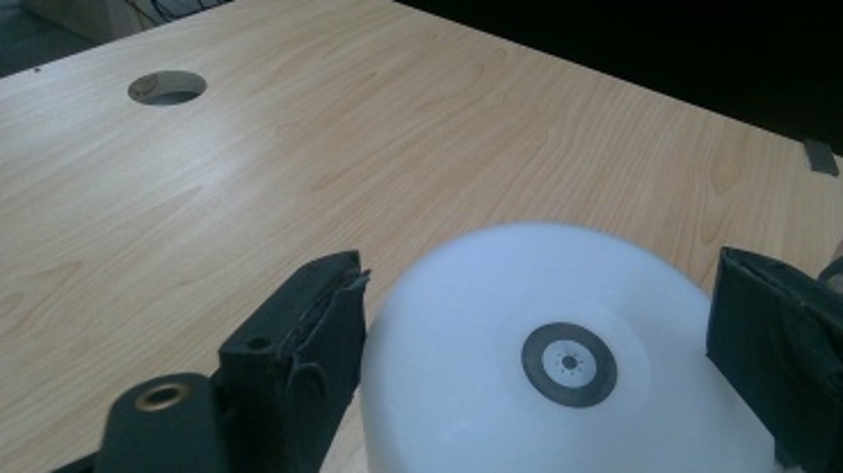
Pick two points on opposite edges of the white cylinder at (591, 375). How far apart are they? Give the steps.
Physical size: about 6.6 cm
Endpoints: (362, 375), (720, 375)
Size in the image = 720 - 362 = 358 px
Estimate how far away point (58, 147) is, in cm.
29.7
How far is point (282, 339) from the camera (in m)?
0.066
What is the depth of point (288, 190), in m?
0.297
